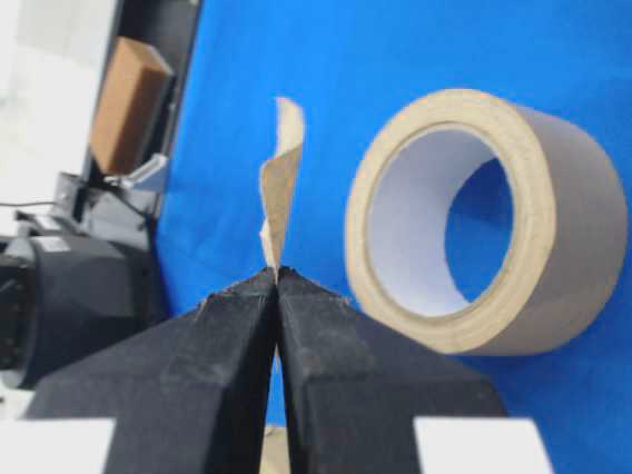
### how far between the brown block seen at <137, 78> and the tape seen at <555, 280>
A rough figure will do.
I'd say 17 inches.

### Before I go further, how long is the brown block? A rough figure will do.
5 inches, roughly.

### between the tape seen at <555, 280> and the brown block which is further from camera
The brown block is deeper.

